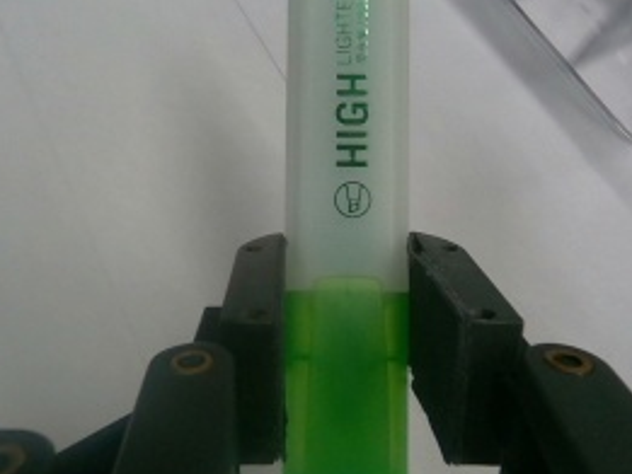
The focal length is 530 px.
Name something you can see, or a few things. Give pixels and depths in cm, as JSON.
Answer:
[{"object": "green highlighter", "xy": [347, 214], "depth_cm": 8.5}]

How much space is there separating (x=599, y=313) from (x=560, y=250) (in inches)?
0.99

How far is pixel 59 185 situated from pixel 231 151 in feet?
0.209

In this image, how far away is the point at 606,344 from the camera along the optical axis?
0.181 metres

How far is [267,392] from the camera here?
7.1cm

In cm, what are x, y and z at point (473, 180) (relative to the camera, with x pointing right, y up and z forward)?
(5.9, 2.1, 20.0)

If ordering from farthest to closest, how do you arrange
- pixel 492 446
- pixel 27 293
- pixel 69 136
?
pixel 69 136 → pixel 27 293 → pixel 492 446

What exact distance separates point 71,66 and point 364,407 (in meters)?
0.189

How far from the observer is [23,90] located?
202mm

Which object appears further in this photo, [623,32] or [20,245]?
[623,32]

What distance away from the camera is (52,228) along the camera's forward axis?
0.183 m

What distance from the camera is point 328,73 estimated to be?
0.088m

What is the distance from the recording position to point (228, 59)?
21.3 cm

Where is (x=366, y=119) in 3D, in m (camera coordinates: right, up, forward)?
(0.008, 0.019, 0.087)

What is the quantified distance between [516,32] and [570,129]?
0.049 metres

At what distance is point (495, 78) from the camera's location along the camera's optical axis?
0.217 metres

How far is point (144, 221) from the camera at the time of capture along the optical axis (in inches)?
7.31

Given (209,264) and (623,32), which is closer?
(209,264)
